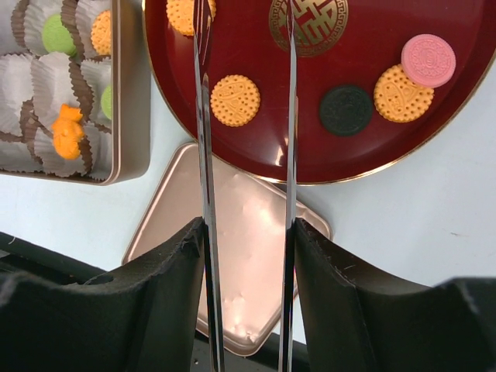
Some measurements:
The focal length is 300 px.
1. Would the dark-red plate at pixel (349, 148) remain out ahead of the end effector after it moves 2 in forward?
yep
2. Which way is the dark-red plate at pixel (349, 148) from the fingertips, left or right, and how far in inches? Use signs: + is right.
+3.6
